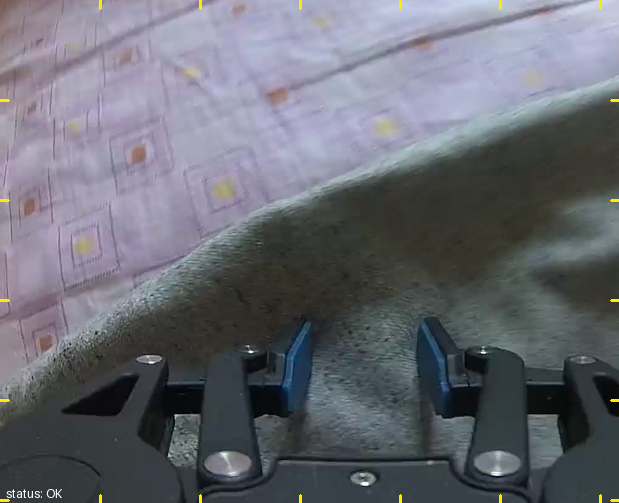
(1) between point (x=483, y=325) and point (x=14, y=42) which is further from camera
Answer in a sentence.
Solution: Out of point (x=483, y=325) and point (x=14, y=42), the one further from the camera is point (x=14, y=42).
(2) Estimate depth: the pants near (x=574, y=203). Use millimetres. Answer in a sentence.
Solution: Along the camera's viewing axis, the pants near (x=574, y=203) are 165 millimetres out.
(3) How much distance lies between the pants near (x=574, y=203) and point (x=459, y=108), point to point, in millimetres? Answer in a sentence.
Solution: The direct distance between the pants near (x=574, y=203) and point (x=459, y=108) works out to 72 millimetres.
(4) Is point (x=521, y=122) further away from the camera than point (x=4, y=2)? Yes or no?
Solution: no
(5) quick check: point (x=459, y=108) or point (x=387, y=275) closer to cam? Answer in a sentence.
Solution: Of point (x=387, y=275) and point (x=459, y=108), the one nearer the lens is point (x=387, y=275).
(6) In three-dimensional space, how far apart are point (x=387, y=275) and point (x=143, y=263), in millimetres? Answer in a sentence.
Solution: Point (x=143, y=263) lies at a distance from point (x=387, y=275) of about 118 millimetres.
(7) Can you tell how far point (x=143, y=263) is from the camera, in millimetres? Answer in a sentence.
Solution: The camera depth at point (x=143, y=263) is 209 millimetres.
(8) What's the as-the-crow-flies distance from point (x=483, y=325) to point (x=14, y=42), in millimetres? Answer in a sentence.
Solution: The Euclidean distance from point (x=483, y=325) to point (x=14, y=42) measures 421 millimetres.
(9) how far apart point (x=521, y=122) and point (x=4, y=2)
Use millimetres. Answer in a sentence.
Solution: Point (x=521, y=122) and point (x=4, y=2) are 499 millimetres apart.
